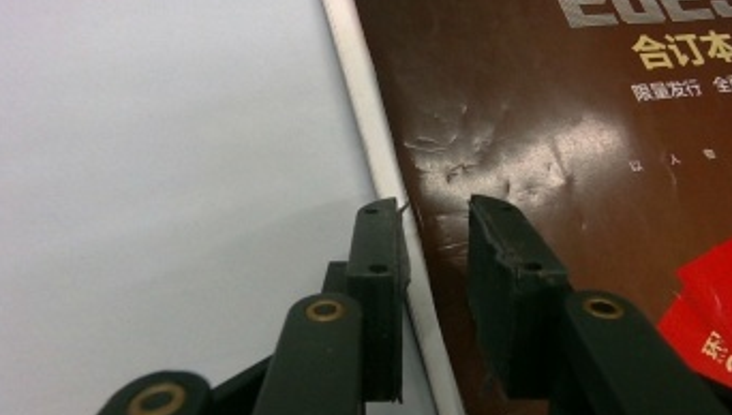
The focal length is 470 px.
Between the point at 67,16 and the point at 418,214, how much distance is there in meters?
0.117

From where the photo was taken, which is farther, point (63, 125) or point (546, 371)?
point (63, 125)

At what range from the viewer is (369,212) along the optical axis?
0.090m

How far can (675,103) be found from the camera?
131 millimetres

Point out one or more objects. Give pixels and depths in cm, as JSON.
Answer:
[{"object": "book", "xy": [608, 108], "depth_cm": 12.7}]

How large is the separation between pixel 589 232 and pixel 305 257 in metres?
0.065

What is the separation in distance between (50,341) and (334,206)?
0.070m

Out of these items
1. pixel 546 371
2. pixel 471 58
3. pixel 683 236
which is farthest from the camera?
pixel 471 58

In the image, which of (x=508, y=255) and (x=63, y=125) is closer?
(x=508, y=255)

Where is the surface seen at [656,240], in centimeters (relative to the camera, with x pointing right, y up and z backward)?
(6.8, -0.8, -10.4)

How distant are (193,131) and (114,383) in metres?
0.064

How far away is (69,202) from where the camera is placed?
0.119 metres

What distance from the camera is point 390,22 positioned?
13.2cm

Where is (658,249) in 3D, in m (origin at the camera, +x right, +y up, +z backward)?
(0.068, -0.010, -0.103)

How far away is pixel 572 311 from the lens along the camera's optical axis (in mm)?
65

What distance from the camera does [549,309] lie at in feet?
0.227

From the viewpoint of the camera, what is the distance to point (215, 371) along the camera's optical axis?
0.093 metres

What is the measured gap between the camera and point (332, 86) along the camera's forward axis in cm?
12.2
